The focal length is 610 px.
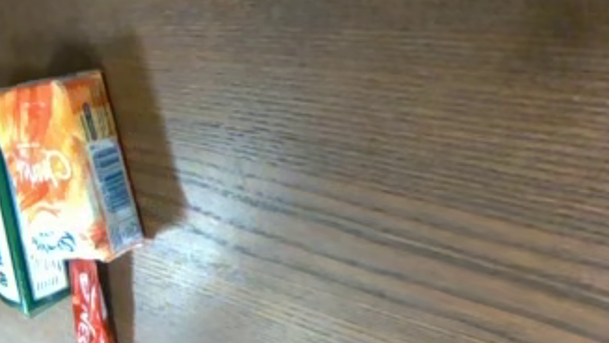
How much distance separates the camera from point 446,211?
0.173 metres

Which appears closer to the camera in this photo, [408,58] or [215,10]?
[408,58]

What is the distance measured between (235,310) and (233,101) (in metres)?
0.086

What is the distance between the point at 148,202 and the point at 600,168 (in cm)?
17.4

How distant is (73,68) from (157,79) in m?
0.051

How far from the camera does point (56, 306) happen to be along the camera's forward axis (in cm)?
32.6

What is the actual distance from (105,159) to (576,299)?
0.575 ft

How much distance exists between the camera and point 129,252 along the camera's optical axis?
0.271m

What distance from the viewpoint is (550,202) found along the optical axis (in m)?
0.155

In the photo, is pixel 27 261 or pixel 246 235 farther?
pixel 27 261

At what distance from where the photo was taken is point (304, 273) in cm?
21.3

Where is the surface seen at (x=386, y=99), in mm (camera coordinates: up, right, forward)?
(21, 24, 174)

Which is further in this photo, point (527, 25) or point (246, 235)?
point (246, 235)

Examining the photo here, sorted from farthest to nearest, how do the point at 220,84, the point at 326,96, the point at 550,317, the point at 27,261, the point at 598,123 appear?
the point at 27,261
the point at 220,84
the point at 326,96
the point at 550,317
the point at 598,123

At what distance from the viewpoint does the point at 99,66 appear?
24.4 centimetres

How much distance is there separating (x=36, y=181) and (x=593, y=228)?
0.670 ft

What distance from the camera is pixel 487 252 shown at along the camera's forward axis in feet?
0.557

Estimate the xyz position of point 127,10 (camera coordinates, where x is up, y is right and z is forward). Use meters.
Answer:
(0.060, -0.066, 0.224)

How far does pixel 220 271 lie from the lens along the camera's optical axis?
0.239 meters

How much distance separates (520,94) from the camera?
0.496 ft

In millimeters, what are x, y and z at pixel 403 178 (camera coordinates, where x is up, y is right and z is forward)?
(-2, 29, 178)

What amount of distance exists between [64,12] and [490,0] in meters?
0.175

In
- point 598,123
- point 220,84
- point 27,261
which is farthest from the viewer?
point 27,261
